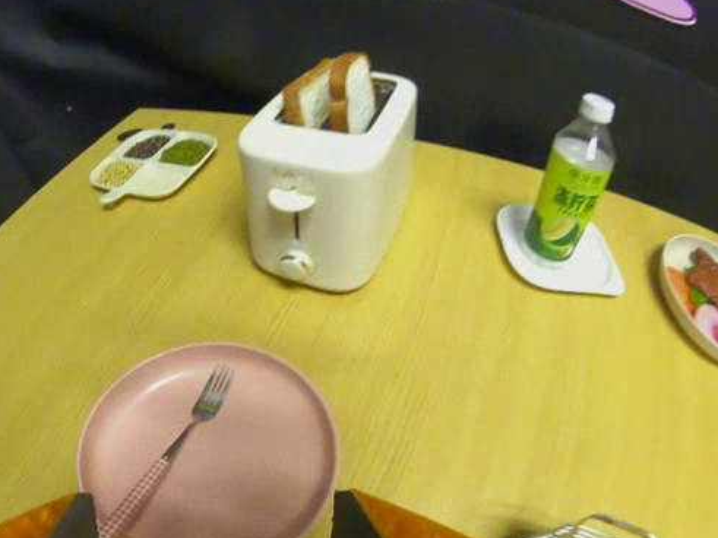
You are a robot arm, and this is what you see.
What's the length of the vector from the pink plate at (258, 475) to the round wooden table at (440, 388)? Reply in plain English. 17.2 cm or so.
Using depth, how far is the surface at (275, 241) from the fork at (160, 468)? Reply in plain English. Roughly 24.6 cm in a straight line.
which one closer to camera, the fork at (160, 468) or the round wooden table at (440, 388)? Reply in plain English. the fork
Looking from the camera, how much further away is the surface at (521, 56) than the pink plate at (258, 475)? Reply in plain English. The surface at (521, 56) is 27.0 cm farther back.
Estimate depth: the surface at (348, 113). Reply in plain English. That's 39.9 cm.
